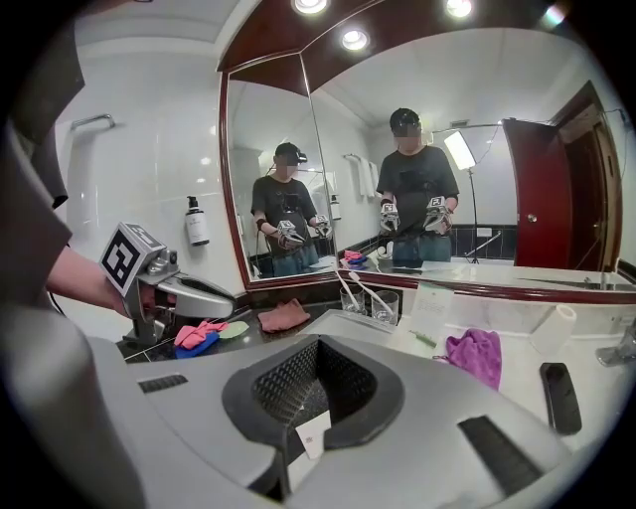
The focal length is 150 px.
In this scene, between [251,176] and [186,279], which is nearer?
[186,279]

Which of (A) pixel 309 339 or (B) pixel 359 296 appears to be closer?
(A) pixel 309 339

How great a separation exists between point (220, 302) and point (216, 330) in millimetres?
412

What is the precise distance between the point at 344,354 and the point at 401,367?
0.033 meters

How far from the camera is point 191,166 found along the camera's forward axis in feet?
1.290

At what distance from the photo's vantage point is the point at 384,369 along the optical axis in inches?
2.42

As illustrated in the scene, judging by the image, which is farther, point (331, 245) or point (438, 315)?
point (331, 245)

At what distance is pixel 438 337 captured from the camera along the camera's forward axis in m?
0.271

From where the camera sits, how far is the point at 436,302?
291 mm

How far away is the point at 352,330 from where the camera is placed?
1.135ft

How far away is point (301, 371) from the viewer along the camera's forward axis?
0.083 meters

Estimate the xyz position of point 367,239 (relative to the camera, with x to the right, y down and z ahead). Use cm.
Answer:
(46.4, -18.0, 140.6)

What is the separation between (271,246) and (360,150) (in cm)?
139.7

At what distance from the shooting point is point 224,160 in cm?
47.0

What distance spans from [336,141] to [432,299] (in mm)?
1310

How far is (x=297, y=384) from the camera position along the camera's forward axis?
0.079 m

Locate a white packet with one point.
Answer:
(311, 432)

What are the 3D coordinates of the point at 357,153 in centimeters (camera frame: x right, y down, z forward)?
(36.4, -100.0, 124.6)
